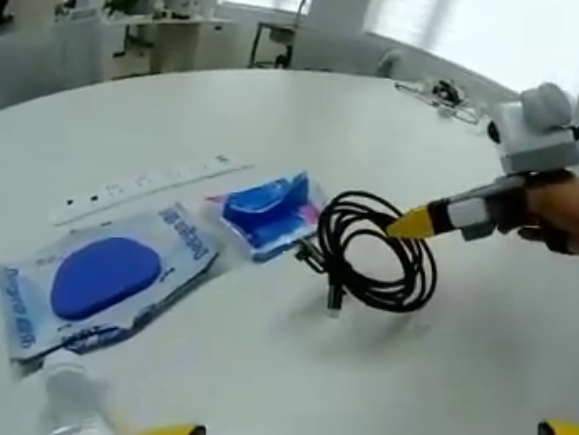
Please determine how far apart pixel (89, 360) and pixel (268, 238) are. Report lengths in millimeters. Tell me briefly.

Somewhere around 218 millimetres.

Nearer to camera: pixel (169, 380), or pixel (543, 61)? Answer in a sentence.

Pretty sure it's pixel (169, 380).

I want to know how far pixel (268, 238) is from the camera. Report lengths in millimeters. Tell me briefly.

About 375 millimetres from the camera.

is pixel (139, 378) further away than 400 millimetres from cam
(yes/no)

No

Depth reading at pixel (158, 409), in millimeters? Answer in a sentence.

That's 206 millimetres.

